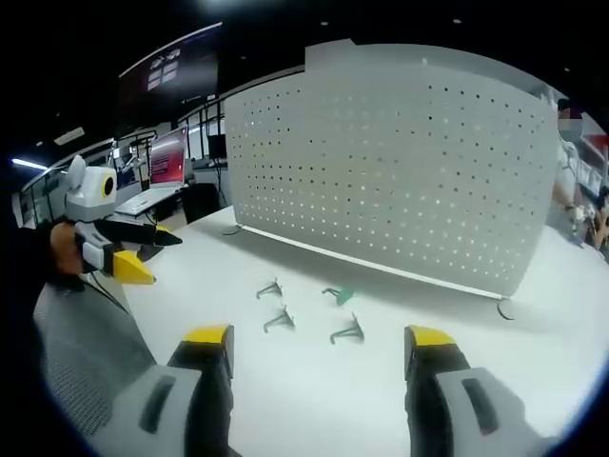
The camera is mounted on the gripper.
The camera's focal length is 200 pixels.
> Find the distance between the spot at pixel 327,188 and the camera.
36.7 centimetres
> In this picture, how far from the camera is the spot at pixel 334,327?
25.8 centimetres
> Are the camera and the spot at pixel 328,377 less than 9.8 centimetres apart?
no
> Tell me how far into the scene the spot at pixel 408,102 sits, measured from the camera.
23.1 centimetres
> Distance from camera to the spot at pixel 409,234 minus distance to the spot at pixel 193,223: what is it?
-29.4 centimetres
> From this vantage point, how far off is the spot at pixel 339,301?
30.3 centimetres
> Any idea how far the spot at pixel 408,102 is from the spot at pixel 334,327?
34.9 centimetres
